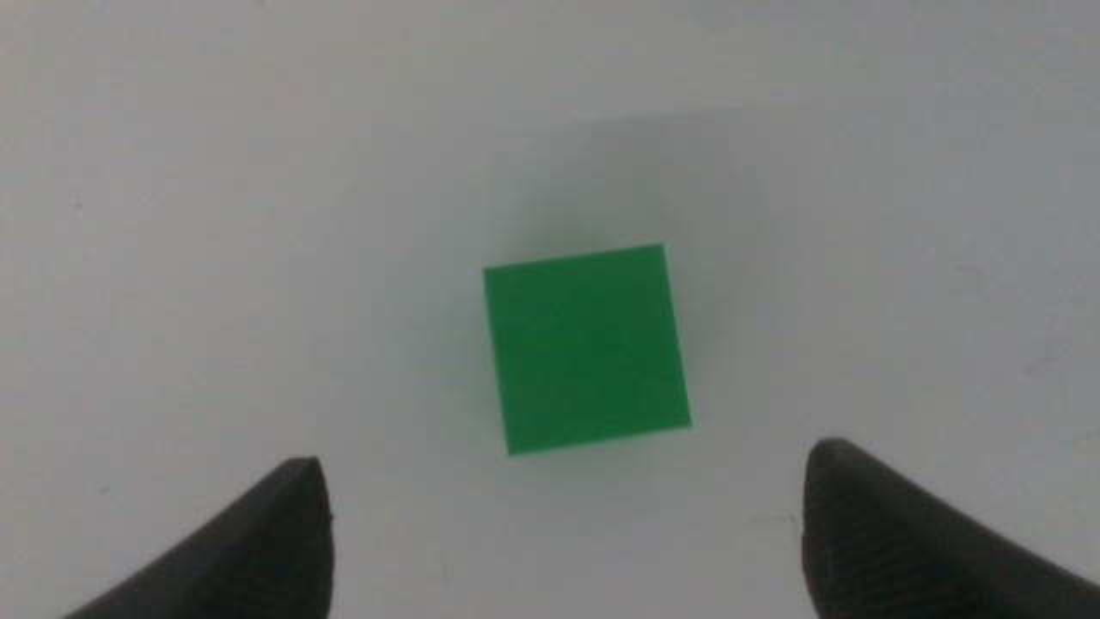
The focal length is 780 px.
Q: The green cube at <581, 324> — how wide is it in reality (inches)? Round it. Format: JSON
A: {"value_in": 2}
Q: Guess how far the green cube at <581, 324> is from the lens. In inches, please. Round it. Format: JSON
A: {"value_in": 8}
